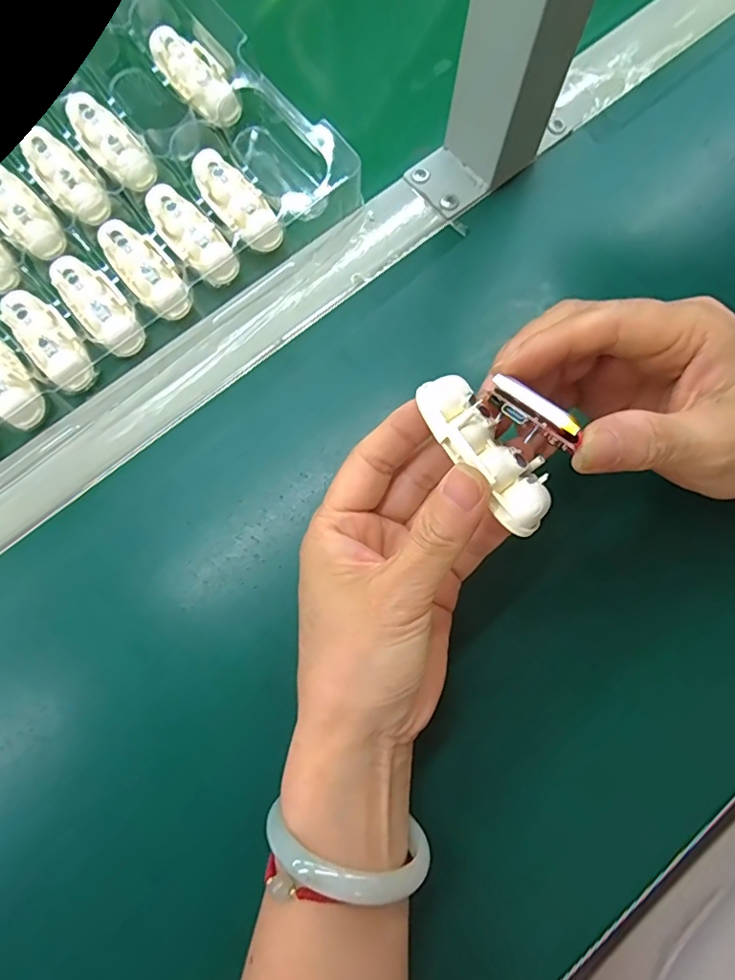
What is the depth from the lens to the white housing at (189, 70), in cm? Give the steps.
Edges: (153, 30), (237, 121)
Physical size parallel to the image plane: about 6.9 cm
Size in pixels = sqrt((237 - 153)^2 + (121 - 30)^2) = 124 px
Focal length: about 540 px
Distance from the camera = focal length * physical size / size in pixels = 540 * 6.9 / 124 = 30.0 cm
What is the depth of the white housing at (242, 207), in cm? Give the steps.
Edges: (194, 156), (279, 246)
Physical size parallel to the image plane: about 6.7 cm
Size in pixels = sqrt((279 - 194)^2 + (246 - 156)^2) = 124 px
Distance from the camera = focal length * physical size / size in pixels = 540 * 6.7 / 124 = 29.2 cm
